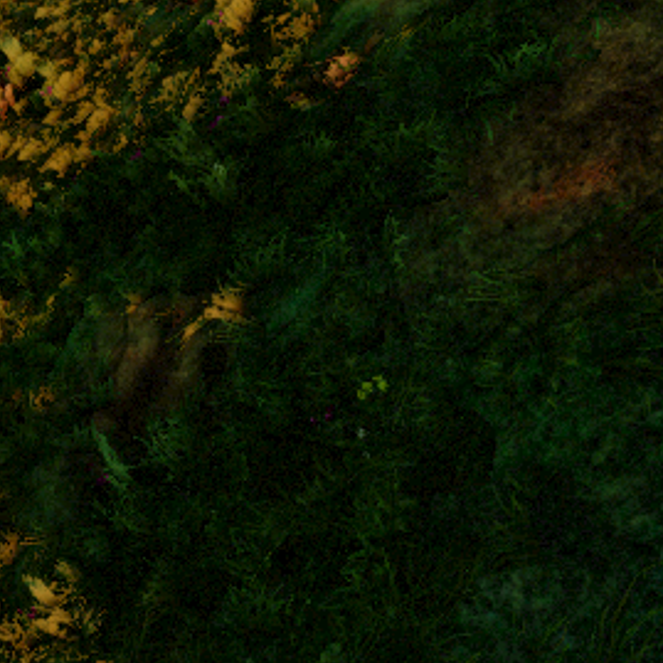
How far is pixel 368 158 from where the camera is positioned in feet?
12.5

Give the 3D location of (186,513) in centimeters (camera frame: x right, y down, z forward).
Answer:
(-64, 79, 332)

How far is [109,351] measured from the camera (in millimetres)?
4459

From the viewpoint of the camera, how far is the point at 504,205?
10.1ft

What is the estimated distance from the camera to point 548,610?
2244 mm

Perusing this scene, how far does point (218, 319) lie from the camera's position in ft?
13.1

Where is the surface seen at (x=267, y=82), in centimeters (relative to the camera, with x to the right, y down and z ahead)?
(-42, -148, 473)

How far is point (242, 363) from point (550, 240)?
1487mm

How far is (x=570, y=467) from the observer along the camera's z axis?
2.41 m

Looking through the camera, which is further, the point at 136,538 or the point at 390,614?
the point at 136,538

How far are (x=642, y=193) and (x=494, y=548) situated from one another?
119 centimetres

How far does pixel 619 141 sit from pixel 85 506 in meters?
2.83

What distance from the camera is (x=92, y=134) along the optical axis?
6211mm

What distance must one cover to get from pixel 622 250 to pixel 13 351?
3.93m

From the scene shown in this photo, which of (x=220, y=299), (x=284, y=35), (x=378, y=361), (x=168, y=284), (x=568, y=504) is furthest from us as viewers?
(x=284, y=35)

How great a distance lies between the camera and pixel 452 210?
10.7ft

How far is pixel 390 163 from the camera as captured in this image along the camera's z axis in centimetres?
356

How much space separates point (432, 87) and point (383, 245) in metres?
0.89

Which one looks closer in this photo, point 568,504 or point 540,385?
point 568,504

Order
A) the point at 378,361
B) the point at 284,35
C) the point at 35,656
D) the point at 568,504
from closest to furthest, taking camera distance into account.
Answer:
1. the point at 568,504
2. the point at 378,361
3. the point at 35,656
4. the point at 284,35

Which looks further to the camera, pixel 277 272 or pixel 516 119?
pixel 277 272

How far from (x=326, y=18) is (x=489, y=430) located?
307cm

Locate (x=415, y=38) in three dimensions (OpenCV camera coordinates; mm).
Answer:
(364, -1423, 4020)
